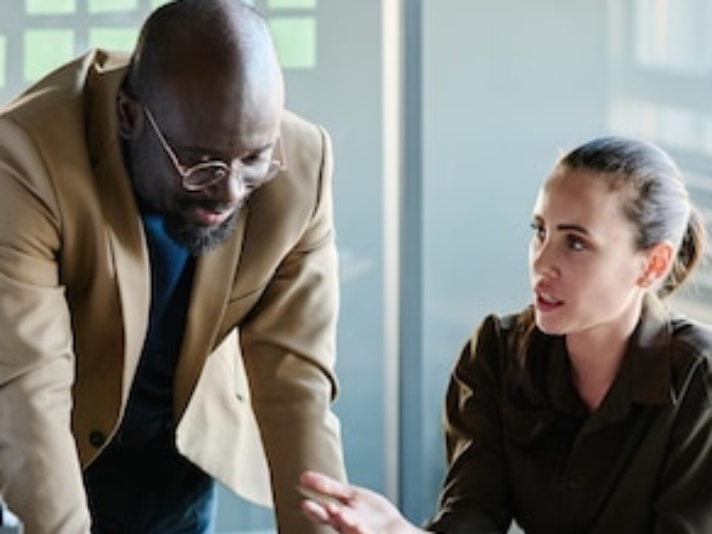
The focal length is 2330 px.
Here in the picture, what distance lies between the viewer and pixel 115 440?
325 centimetres

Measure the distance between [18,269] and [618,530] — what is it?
2.88ft

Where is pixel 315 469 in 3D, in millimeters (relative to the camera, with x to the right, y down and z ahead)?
(-54, 273, 3136)

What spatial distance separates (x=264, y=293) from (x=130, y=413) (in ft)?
0.84

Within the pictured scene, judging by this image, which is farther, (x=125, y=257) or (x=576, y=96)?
(x=576, y=96)

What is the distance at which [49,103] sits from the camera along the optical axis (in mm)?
3051

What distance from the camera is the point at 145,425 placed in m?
3.24

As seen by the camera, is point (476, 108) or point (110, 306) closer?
point (110, 306)

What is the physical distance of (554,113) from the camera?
5.21m

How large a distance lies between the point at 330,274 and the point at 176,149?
446 mm

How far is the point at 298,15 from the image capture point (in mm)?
5033

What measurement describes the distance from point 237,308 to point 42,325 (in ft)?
1.01

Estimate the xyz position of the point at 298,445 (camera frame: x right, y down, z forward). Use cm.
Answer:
(-8, 24, 315)

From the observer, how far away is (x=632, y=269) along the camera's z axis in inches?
125

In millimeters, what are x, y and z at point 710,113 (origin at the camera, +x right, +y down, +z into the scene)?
(812, -351, 5369)

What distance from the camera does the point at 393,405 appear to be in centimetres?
519

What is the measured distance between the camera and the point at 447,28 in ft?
16.7

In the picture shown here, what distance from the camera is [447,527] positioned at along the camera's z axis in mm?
3240

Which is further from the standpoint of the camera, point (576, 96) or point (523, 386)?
point (576, 96)

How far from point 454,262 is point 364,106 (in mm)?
404

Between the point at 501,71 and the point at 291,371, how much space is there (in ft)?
6.95
